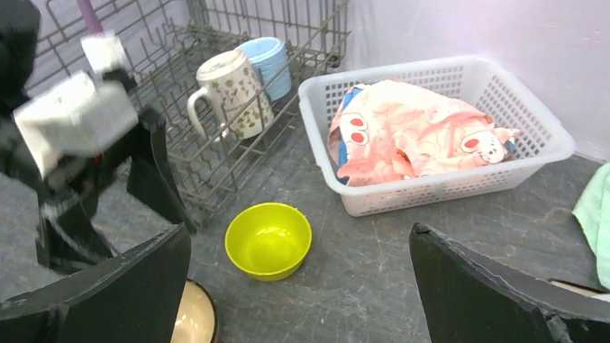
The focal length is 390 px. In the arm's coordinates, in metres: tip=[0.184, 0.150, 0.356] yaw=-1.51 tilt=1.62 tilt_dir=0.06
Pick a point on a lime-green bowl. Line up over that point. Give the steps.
Lime-green bowl: pixel (269, 236)
Spot straight below the gripper: below the image
Offset right in the image ~ -0.066 m
Offset up in the image ~ 0.234 m
Image right, in the arm's axes = (cos(yaw), sin(yaw)) = (cos(-1.51), sin(-1.51)) = (0.061, -0.998)
Image up, in the arm's axes = (-sin(yaw), cos(yaw)) = (0.998, 0.061)
Move = offset right * image right + offset up * image up = -0.066 * (0.061, -0.998) + 0.234 * (0.998, 0.061) = (0.230, 0.080) m
Goal = tip + move = (0.184, 0.150) + (0.230, 0.080) = (0.414, 0.230) m
Length of the move = sqrt(0.230**2 + 0.080**2) = 0.244 m
Lined up to begin with (within 0.02 m)? 0.244 >= 0.02, so no
